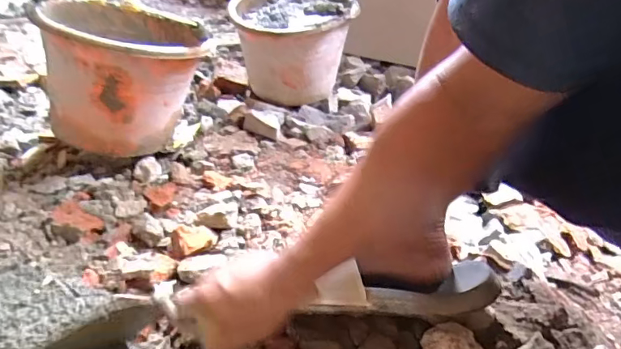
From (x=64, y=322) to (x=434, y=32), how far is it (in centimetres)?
48.2

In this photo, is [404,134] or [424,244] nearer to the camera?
[404,134]

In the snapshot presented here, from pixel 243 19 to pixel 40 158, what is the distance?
17.65 inches

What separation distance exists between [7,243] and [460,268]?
0.553 meters

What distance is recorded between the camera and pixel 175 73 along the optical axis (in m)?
0.687

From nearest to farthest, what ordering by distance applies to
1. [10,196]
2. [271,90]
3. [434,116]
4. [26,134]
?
[434,116]
[10,196]
[26,134]
[271,90]

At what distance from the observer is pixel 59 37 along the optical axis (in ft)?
2.003

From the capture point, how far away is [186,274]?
566 millimetres

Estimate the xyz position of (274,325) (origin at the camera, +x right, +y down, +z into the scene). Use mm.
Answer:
(-31, 129, 411)

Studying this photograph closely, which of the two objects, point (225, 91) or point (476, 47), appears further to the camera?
point (225, 91)

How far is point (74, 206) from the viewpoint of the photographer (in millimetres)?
661

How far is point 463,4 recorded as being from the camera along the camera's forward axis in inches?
10.75

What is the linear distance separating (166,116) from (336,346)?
0.449 metres

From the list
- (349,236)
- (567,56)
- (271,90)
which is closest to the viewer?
(567,56)

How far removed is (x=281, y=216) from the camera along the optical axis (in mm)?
669

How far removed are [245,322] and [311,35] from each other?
1.963 ft

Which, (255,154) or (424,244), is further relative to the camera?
(255,154)

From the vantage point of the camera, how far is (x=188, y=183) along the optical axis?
0.744 meters

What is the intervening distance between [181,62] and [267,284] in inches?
16.29

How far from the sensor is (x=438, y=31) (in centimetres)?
45.7

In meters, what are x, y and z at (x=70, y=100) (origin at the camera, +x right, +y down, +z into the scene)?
(-0.350, -0.109, 0.676)

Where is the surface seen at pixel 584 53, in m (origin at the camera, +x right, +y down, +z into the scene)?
(0.145, -0.065, 0.242)

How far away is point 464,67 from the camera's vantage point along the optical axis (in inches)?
12.11
